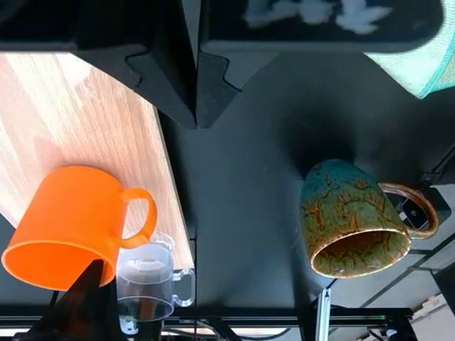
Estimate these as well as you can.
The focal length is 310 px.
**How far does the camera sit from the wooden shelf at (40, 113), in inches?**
10.0 in.

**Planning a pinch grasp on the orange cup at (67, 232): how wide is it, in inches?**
3.2 in.

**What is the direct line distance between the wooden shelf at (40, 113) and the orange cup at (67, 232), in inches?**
4.1 in.

